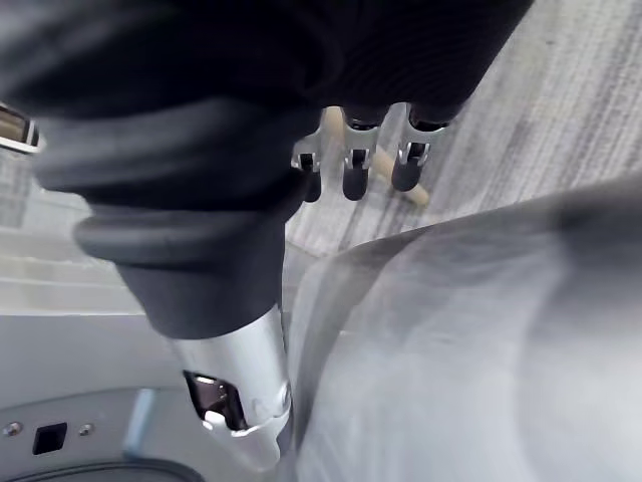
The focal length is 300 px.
depth to the point at [116, 379]: 6.5 inches
the point at [520, 35] vs the point at [334, 17] farther: the point at [520, 35]
the point at [451, 356] distance from lens: 4.1 inches
depth of the point at [489, 195]: 17.4 inches
the point at [591, 73] depth estimate: 15.1 inches
the point at [582, 104] camera depth: 15.1 inches
